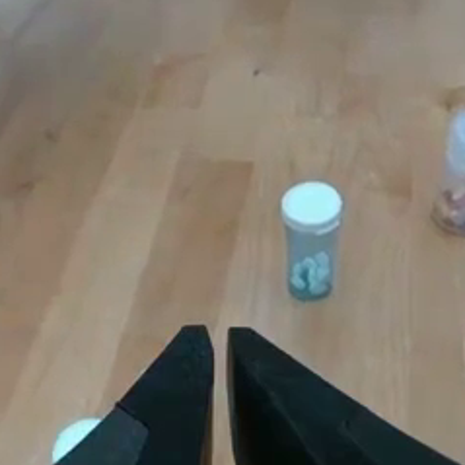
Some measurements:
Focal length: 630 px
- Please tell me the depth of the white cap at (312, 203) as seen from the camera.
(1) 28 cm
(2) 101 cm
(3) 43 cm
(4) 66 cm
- 1
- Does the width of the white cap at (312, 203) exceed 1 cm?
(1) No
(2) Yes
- 2
